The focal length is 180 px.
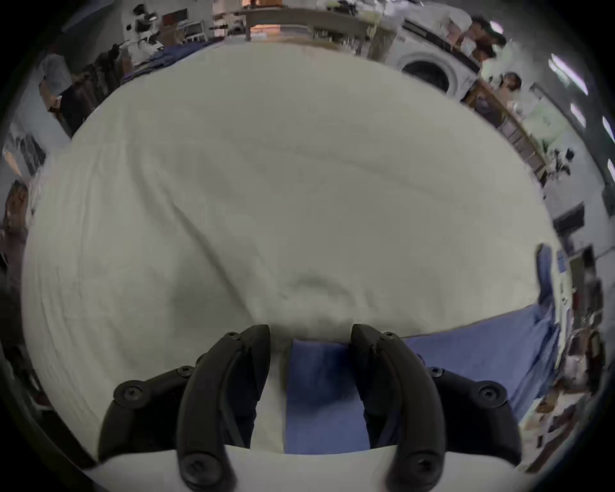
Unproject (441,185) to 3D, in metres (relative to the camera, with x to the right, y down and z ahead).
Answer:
(0.154, -0.070, 0.166)

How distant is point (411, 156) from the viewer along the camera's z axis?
0.559 feet

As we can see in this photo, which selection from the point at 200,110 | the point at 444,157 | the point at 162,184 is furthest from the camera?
the point at 444,157

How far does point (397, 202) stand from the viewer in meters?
0.151

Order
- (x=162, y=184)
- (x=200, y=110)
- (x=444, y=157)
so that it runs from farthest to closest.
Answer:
(x=444, y=157), (x=200, y=110), (x=162, y=184)

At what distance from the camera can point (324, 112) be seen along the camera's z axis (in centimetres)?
17.4

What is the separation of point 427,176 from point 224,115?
236 millimetres

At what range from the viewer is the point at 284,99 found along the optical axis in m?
0.175

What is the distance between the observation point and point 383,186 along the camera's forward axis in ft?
0.496

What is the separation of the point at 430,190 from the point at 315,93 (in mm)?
192

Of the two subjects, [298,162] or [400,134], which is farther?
[400,134]

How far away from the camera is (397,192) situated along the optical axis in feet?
0.499

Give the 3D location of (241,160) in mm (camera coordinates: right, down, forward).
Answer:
(-57, -75, 140)

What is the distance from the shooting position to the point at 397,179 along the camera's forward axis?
155 mm

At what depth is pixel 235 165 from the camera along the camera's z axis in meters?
0.139

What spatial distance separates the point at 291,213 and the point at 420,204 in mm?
125

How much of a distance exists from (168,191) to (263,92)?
171mm

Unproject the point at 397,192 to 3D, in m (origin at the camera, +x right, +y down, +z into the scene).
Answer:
(0.084, -0.051, 0.152)

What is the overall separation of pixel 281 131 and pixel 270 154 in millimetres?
35

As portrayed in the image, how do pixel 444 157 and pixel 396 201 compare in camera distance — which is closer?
pixel 396 201

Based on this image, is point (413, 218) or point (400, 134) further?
point (400, 134)

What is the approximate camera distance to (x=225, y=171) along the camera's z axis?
0.455ft

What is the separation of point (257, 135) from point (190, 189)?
80 mm
